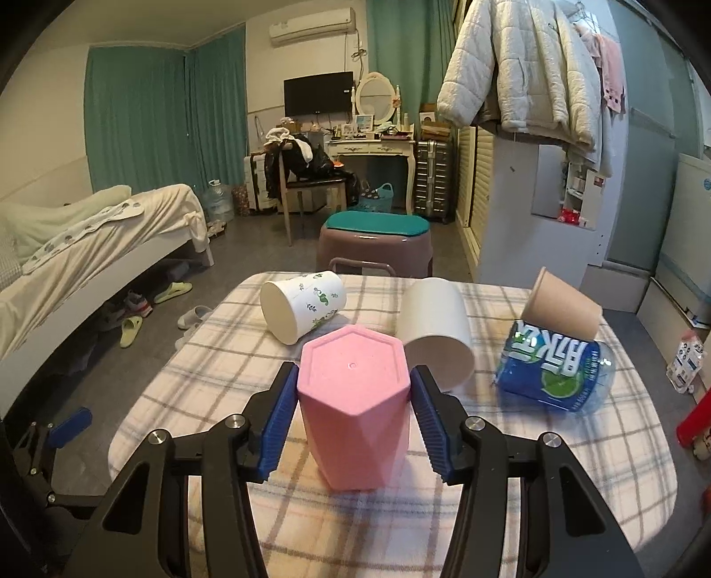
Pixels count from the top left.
Q1. Which object, the point at (271, 490) or the point at (201, 254), has more distance to the camera?
A: the point at (271, 490)
B: the point at (201, 254)
A1. B

Q2. Is the point at (177, 365) or is the point at (549, 101) the farther one from the camera?
A: the point at (177, 365)
B: the point at (549, 101)
A2. B

Q3. So how far is the point at (549, 101) from the point at (266, 426)?
A: 3574 mm
B: 629 mm
C: 2003 mm
D: 1123 mm
A3. D

Q4. how far the point at (380, 452) from the point at (271, 490)
A: 171 mm
B: 458 mm
C: 104 mm
D: 280 mm
A4. C

